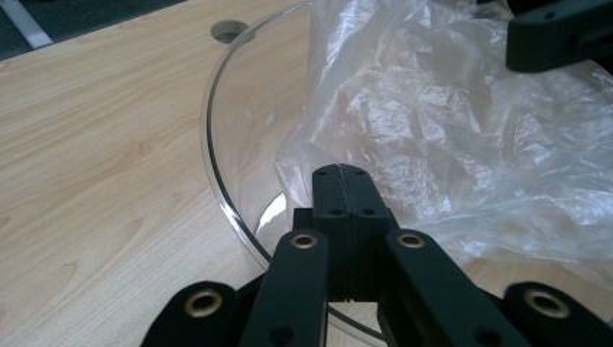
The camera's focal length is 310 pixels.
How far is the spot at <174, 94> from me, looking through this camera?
Depth: 316 mm.
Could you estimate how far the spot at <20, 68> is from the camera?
308 mm, roughly.
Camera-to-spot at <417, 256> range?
Somewhere near 67 mm.
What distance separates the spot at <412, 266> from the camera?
Estimated at 64 mm.
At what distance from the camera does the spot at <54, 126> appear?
276 mm or so.
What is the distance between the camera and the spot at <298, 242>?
It's about 75 mm away.
